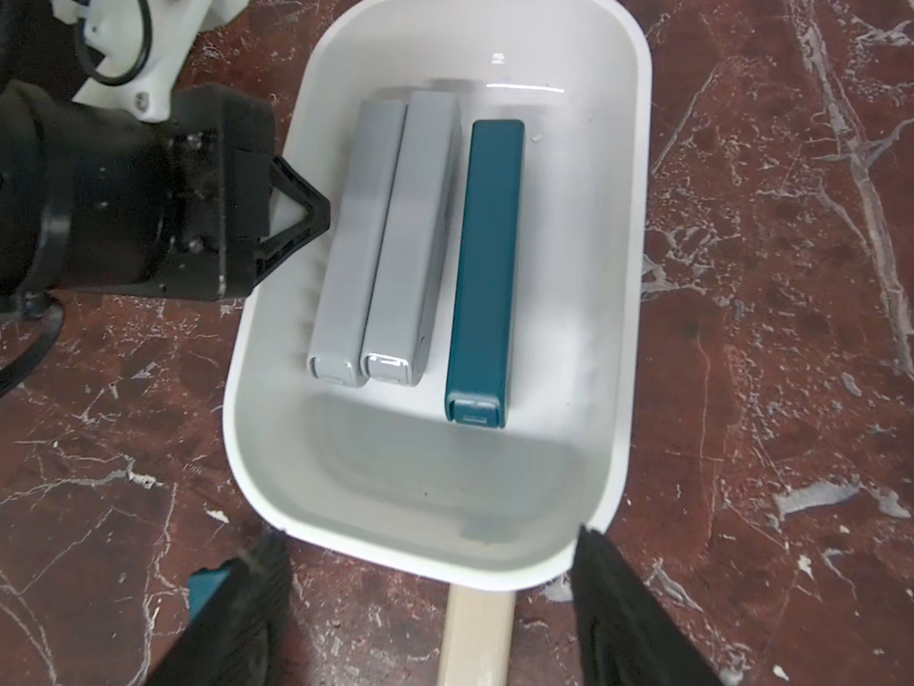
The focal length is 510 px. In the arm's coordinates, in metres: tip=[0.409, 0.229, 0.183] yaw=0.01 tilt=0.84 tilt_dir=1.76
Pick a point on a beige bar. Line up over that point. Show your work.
Beige bar: pixel (474, 655)
Spot straight below the gripper: (499, 508)
Gap right in the image ≈ -0.008 m
Gap up in the image ≈ -0.048 m
Image right, in the arm's axes = (cos(yaw), sin(yaw)) = (cos(0.01), sin(0.01)) = (1.000, 0.010)
Image up, in the arm's axes = (-sin(yaw), cos(yaw)) = (-0.010, 1.000)
Move = gap right × image right + gap up × image up = -0.008 × (1.000, 0.010) + (-0.048) × (-0.010, 1.000) = (-0.008, -0.048) m
New position = tip + move = (0.409, 0.229) + (-0.008, -0.048) = (0.401, 0.181) m
Distance to move = √((-0.008)² + (-0.048)²) = 0.049 m
Lined up before the move (within 0.02 m)? 0.049 ≥ 0.02, so no
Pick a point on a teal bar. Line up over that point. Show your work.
Teal bar: pixel (487, 265)
Spot straight below the gripper: (499, 508)
Gap right in the image ≈ 0.003 m
Gap up in the image ≈ 0.101 m
Image right, in the arm's axes = (cos(yaw), sin(yaw)) = (cos(0.01), sin(0.01)) = (1.000, 0.010)
Image up, in the arm's axes = (-sin(yaw), cos(yaw)) = (-0.010, 1.000)
Move = gap right × image right + gap up × image up = 0.003 × (1.000, 0.010) + 0.101 × (-0.010, 1.000) = (0.002, 0.101) m
New position = tip + move = (0.409, 0.229) + (0.002, 0.101) = (0.411, 0.330) m
Distance to move = √(0.002² + 0.101²) = 0.101 m
Lined up before the move (within 0.02 m)? 0.101 ≥ 0.02, so no
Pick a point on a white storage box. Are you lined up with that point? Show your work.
White storage box: pixel (633, 210)
Spot straight below the gripper: (499, 508)
Gap right in the image ≈ 0.064 m
Gap up in the image ≈ 0.106 m
Image right, in the arm's axes = (cos(yaw), sin(yaw)) = (cos(0.01), sin(0.01)) = (1.000, 0.010)
Image up, in the arm's axes = (-sin(yaw), cos(yaw)) = (-0.010, 1.000)
Move = gap right × image right + gap up × image up = 0.064 × (1.000, 0.010) + 0.106 × (-0.010, 1.000) = (0.063, 0.107) m
New position = tip + move = (0.409, 0.229) + (0.063, 0.107) = (0.472, 0.336) m
Distance to move = √(0.063² + 0.107²) = 0.124 m
Lined up (within 0.02 m)? 0.124 ≥ 0.02, so no
